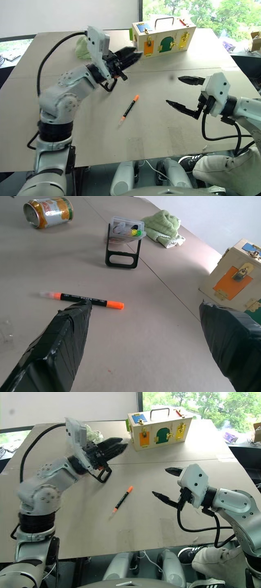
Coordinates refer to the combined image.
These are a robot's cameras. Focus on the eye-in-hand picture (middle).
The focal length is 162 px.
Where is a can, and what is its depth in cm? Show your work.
Position in the image: (48, 212)
Endpoints: (24, 215), (73, 210)
Apparent span = sqrt((73 - 24)**2 + (215 - 210)**2) = 49 px
Actual span ~ 11.1 cm
Depth = focal length * actual span / apparent span = 162 * 11.1 / 49 = 36.7 cm
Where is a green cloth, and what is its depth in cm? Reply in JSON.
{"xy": [162, 226], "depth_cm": 50.1}
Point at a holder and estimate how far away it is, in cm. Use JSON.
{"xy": [124, 241], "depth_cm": 38.4}
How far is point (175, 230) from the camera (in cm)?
51.1
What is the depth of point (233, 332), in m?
0.066
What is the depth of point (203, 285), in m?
0.370
